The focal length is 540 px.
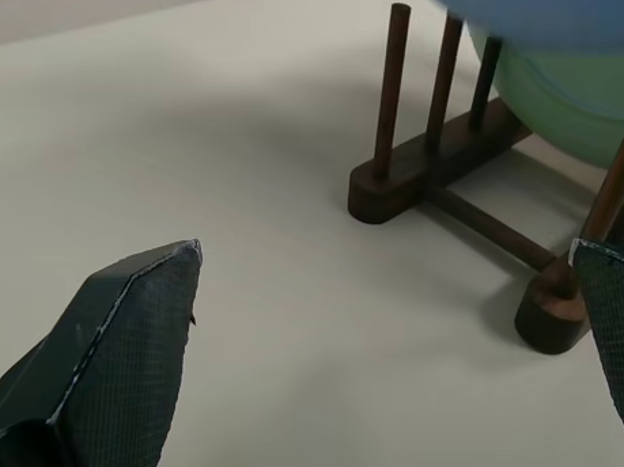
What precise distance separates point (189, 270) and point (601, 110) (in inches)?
8.15

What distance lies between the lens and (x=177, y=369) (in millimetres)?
92

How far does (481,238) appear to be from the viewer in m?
0.236

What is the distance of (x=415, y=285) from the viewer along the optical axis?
214 mm

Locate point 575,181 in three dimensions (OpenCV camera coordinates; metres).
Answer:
(0.137, -0.027, 0.274)

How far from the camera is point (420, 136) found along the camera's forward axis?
0.880 ft

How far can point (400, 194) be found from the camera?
24.0 cm

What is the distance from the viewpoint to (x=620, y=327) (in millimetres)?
85

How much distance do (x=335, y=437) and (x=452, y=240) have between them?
111mm

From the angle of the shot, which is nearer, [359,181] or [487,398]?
[487,398]

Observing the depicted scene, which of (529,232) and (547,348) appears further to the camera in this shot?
(529,232)

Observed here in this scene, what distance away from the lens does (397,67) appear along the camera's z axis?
0.672 ft

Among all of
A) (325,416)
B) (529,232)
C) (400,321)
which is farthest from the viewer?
(529,232)

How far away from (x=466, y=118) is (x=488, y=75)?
30 mm

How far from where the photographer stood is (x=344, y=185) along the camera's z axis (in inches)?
10.40

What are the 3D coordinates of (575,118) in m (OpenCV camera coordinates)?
(0.121, -0.053, 0.240)

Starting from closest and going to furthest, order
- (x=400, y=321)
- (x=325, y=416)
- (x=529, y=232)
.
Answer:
(x=325, y=416) → (x=400, y=321) → (x=529, y=232)

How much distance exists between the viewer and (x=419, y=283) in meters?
0.215

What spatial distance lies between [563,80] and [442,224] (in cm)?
8.5

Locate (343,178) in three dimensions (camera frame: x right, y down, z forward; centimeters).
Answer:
(1.6, -2.7, 26.8)

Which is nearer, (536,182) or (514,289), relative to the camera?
(514,289)

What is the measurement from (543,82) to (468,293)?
0.360 feet

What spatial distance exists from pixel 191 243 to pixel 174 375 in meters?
0.023
